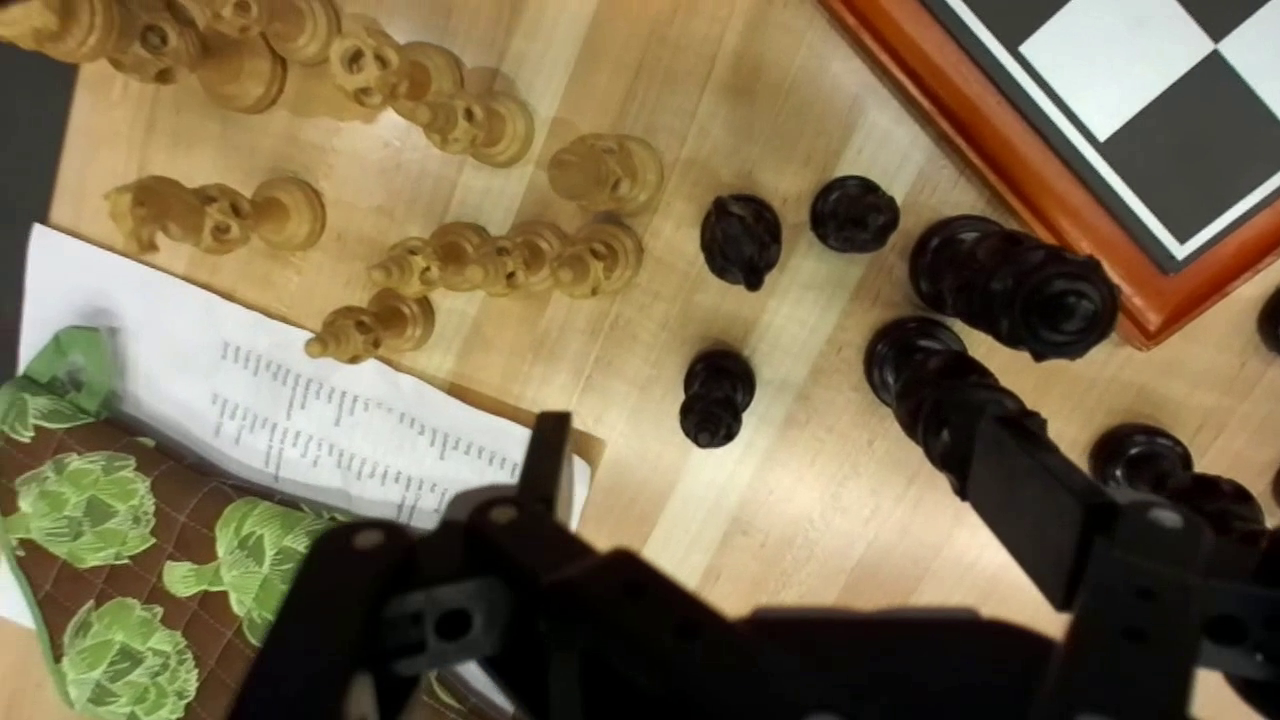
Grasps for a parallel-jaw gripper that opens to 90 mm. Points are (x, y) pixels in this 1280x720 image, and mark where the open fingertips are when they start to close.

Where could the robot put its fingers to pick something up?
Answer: [[655, 394], [773, 426]]

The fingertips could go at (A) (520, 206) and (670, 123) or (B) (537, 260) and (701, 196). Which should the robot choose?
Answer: A

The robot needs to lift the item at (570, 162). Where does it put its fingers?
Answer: [[539, 177], [655, 167]]

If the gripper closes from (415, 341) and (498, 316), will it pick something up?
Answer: No

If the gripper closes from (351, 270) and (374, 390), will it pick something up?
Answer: Yes

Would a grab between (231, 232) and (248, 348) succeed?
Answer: No

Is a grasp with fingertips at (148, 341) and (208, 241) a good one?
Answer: No

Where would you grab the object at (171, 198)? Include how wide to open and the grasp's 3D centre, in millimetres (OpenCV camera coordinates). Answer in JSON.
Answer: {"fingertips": [[189, 153], [203, 273]], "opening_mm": 41, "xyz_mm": [-153, -50, 253]}

